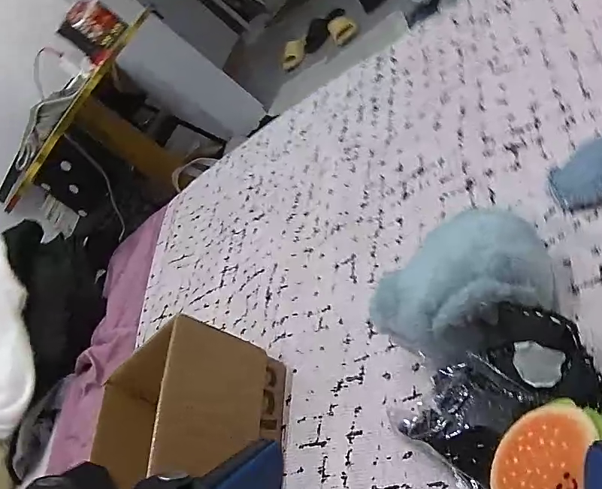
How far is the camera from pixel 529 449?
0.732 ft

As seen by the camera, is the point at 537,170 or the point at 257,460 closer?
the point at 257,460

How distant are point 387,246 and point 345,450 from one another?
16.8 centimetres

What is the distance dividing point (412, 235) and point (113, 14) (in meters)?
1.127

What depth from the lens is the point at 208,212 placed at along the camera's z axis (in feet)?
2.626

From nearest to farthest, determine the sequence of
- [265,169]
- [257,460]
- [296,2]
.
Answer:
1. [257,460]
2. [265,169]
3. [296,2]

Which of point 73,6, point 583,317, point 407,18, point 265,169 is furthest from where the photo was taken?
point 407,18

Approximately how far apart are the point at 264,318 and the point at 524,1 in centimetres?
39.4

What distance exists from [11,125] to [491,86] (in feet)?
6.134

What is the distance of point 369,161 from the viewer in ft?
1.755

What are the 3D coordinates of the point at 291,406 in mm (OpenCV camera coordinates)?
(-9, 116, 395)

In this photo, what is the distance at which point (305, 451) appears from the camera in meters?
0.358

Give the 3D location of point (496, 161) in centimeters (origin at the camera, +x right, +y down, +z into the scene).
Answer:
(14.1, -6.4, 39.2)

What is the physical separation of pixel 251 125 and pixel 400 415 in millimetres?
1932

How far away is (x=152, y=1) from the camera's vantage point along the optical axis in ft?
9.285

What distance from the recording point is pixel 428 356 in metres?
0.285

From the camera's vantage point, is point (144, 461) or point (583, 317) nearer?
point (583, 317)

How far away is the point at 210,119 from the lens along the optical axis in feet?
6.702

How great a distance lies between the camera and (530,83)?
16.34 inches

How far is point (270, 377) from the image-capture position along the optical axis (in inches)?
16.05

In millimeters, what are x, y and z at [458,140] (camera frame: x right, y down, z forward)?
(124, -86, 437)

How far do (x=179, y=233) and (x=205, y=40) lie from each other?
2530 mm

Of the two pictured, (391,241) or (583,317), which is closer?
(583,317)
